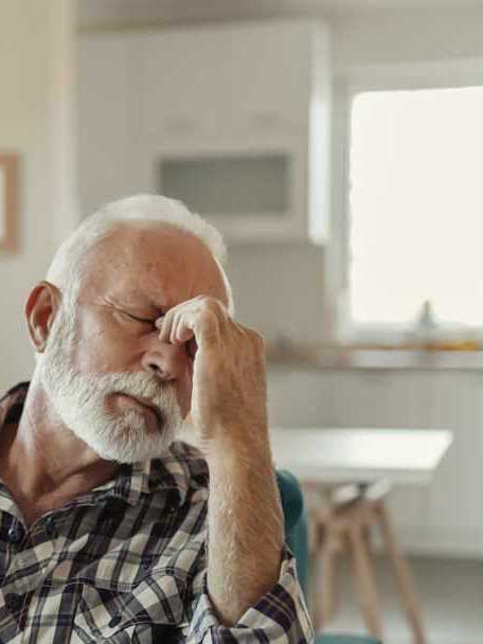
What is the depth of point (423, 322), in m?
6.422
